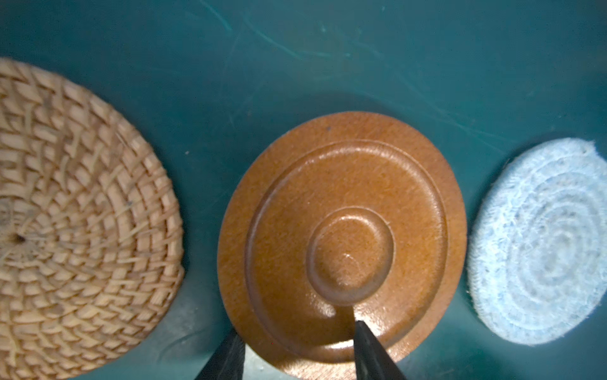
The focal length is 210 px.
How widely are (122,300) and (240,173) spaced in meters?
0.063

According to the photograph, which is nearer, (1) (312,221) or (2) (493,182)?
(1) (312,221)

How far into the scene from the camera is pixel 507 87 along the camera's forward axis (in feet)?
0.333

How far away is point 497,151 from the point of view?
0.106 meters

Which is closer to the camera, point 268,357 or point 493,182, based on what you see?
point 268,357

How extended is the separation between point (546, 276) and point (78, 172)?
22.4 cm

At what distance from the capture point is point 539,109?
0.349 ft

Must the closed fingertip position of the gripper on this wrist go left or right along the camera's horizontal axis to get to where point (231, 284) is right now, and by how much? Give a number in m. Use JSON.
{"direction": "left", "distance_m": 0.025}

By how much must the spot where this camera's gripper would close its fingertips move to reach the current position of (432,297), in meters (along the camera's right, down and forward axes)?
(0.063, -0.013, 0.005)

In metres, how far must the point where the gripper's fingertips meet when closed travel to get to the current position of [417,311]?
0.057

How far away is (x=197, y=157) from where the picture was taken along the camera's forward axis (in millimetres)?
81

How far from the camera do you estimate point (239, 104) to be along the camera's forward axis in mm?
81

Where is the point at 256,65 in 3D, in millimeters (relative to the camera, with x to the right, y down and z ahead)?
(-16, -51, 80)

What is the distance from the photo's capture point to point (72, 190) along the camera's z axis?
0.073 m

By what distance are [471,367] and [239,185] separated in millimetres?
163

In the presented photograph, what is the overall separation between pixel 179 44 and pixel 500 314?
0.632 feet

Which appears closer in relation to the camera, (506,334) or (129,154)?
(129,154)

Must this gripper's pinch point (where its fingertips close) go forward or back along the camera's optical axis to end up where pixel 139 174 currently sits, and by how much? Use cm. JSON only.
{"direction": "back", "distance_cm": 1.8}

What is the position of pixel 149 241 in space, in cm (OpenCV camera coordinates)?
(-5.6, 1.1, 8.0)

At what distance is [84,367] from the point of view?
0.269 feet

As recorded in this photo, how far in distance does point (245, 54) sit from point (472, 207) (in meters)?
0.124

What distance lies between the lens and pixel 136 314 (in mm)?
82

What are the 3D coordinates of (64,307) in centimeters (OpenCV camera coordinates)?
(-8.6, 3.3, 7.7)

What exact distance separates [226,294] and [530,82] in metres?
0.167

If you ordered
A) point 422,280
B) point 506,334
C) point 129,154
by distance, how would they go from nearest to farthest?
point 129,154, point 422,280, point 506,334

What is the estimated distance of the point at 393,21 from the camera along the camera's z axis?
87mm

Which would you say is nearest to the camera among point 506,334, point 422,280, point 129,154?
point 129,154
